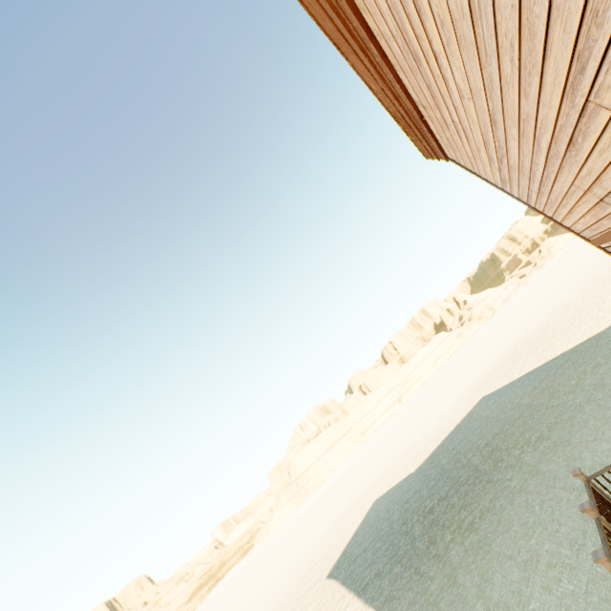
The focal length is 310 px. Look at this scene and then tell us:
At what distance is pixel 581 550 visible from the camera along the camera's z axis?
5.54 metres

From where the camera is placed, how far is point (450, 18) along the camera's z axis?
6.74ft

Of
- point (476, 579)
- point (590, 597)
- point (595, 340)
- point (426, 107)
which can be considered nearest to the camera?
point (426, 107)

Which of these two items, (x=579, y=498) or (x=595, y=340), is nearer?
(x=579, y=498)

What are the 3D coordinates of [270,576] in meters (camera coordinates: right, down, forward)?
(-3.38, 26.26, 29.64)

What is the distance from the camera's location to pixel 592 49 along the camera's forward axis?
155 cm

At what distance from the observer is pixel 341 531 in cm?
2161

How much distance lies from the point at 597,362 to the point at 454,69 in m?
13.5

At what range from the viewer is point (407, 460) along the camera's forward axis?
76.9 ft

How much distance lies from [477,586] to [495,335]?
4735 cm

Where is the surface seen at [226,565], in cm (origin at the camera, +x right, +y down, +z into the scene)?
(-1946, 6429, 7550)

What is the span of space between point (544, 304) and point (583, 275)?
17.6 feet

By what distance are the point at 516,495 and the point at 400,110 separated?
1010cm

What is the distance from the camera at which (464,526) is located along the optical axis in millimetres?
9320

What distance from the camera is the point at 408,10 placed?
7.48 feet

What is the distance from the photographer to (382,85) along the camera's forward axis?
402cm

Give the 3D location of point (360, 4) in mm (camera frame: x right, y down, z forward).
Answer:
(479, -2629, 2666)

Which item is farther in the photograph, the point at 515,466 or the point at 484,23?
the point at 515,466

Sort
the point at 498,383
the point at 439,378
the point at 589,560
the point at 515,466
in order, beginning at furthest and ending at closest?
the point at 439,378 > the point at 498,383 > the point at 515,466 > the point at 589,560

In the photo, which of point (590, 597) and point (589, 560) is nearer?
point (590, 597)

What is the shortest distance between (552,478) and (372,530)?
37.5ft

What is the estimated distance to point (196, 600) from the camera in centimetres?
6912

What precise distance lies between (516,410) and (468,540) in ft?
24.5
